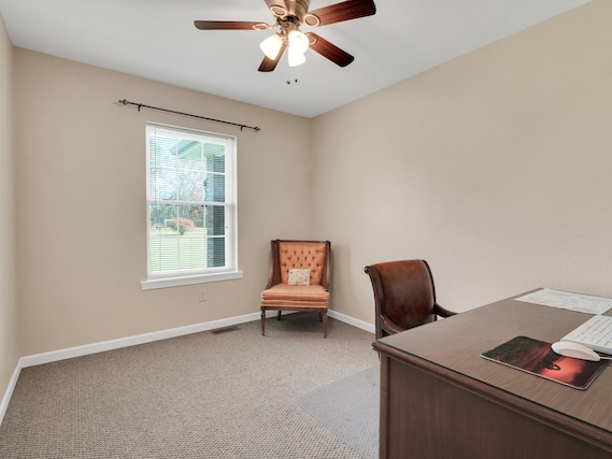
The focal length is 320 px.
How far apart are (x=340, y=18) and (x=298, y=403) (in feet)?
7.81

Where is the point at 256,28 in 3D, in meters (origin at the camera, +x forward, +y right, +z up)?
(1.88, -0.29, 1.18)

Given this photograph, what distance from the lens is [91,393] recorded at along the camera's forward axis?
231 centimetres

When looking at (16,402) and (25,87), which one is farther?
(25,87)

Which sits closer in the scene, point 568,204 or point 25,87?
point 568,204

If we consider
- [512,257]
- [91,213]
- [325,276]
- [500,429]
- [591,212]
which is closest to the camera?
[500,429]

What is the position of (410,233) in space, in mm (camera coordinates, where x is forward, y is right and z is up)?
(3063, 1019, -41)

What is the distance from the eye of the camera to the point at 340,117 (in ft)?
12.6

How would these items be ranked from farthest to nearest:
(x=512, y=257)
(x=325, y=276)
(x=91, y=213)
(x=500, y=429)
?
(x=325, y=276) → (x=91, y=213) → (x=512, y=257) → (x=500, y=429)

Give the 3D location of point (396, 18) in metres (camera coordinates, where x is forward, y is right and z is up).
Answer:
(2.13, 0.61, 1.42)

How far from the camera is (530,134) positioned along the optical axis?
2.19m

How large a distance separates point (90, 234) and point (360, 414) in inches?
108

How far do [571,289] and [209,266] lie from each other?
3308 mm

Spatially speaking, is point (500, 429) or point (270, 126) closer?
point (500, 429)

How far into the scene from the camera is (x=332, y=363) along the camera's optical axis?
2741mm

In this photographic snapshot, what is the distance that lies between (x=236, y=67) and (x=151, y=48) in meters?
0.68

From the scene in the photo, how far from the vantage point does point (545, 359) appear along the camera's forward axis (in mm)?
930

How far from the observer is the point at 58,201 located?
2830mm

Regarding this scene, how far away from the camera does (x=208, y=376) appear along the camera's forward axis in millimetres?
2553

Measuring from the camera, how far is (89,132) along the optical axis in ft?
9.65

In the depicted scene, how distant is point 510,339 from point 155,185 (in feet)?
10.8

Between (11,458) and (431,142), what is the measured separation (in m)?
3.50

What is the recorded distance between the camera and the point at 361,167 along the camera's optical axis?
357 centimetres
